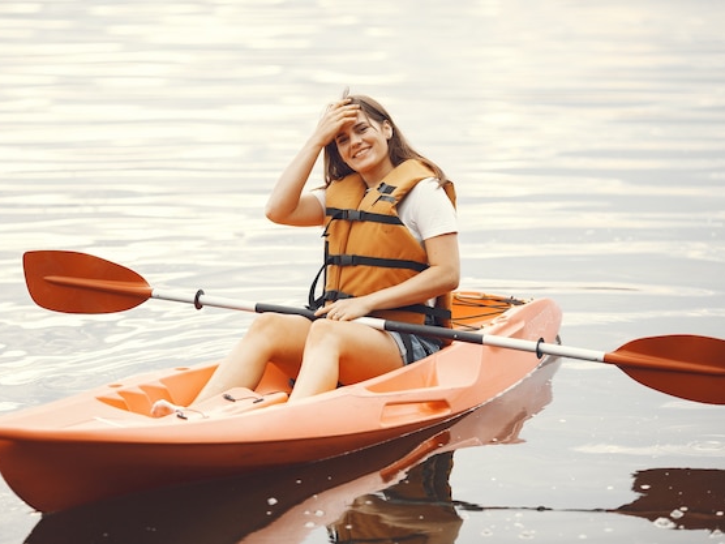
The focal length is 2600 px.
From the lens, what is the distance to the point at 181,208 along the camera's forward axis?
1581cm

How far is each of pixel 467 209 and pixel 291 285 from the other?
9.75 feet

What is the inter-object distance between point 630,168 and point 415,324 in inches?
335

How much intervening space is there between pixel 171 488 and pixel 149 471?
0.31 meters

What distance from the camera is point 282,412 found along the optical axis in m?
7.99

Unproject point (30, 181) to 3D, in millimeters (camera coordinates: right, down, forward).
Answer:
(-2200, -596, 17238)

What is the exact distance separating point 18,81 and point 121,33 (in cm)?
833

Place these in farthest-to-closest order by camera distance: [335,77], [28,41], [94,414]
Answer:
[28,41]
[335,77]
[94,414]

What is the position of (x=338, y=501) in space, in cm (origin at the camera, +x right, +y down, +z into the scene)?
(-7, 70, 793)

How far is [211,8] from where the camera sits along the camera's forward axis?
4038 centimetres

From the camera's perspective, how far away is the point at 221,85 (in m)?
25.2

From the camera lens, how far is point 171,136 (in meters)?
20.2

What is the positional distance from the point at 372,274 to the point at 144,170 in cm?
903

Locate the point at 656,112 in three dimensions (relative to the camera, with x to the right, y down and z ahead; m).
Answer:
(2.40, -1.30, 21.29)

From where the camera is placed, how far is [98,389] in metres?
8.33

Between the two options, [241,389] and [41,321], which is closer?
[241,389]

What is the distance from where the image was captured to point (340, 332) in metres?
8.63

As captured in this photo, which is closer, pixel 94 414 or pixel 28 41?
pixel 94 414

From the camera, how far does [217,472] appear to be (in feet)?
25.8

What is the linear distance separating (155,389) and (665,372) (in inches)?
67.3

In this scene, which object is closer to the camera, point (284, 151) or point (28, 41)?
point (284, 151)

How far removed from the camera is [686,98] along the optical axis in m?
22.8

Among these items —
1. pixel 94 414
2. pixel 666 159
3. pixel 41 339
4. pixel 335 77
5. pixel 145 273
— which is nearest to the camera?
pixel 94 414
